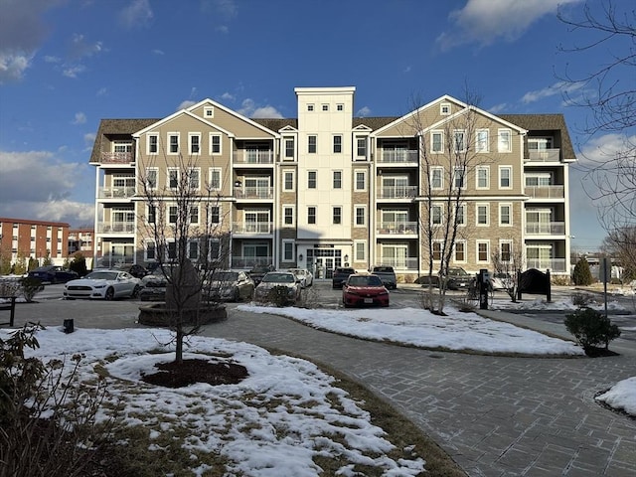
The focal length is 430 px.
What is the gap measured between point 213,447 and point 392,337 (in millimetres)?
7160

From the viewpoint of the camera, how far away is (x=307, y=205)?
136 feet

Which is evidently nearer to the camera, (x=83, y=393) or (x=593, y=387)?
(x=83, y=393)

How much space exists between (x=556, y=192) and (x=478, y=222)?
8.53 metres

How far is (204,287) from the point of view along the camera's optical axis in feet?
25.6

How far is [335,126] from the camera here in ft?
137

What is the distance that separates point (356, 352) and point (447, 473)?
547cm

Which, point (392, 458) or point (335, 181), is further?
point (335, 181)

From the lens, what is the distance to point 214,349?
28.5 feet

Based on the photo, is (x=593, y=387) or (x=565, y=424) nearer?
(x=565, y=424)

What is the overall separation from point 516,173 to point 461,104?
827 cm

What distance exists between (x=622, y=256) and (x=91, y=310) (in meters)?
15.7

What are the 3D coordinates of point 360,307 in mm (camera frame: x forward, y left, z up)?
(18266, -1792, -2931)

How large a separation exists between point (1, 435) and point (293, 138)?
4136cm

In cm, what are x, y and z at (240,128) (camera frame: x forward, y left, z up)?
(4325, 774, 1103)

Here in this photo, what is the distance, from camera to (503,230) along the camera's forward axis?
40.0 m

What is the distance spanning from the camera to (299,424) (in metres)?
4.76

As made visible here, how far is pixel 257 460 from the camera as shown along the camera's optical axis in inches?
151

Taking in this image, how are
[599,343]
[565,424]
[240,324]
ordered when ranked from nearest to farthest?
[565,424] → [599,343] → [240,324]

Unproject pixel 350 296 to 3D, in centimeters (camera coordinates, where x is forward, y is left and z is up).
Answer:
(1822, -137, -246)

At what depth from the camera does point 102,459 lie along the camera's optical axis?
12.1ft

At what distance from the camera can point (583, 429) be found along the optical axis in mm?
5012

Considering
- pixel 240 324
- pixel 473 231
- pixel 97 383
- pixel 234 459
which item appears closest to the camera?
pixel 234 459
